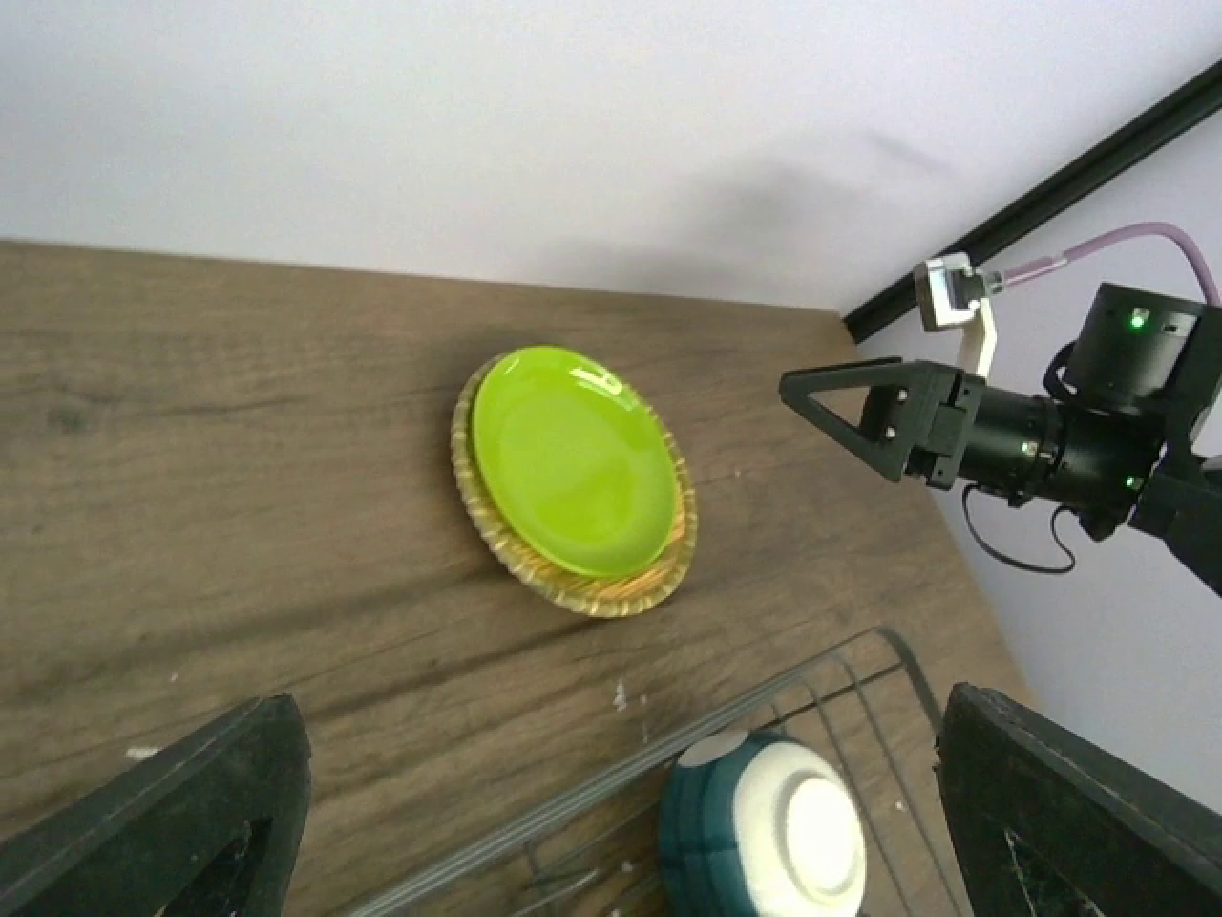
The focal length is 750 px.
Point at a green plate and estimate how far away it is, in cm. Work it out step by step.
Location: (575, 463)
Endpoints: (488, 375), (661, 548)
Span in the image = √((661 - 488)² + (548 - 375)²) = 245 px
Actual span ≈ 14.9 cm
Depth = focal length · actual span / span in the image = 750 · 14.9 / 245 = 45.6 cm
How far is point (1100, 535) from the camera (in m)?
0.43
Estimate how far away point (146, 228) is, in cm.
35.9
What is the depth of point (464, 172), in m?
0.41
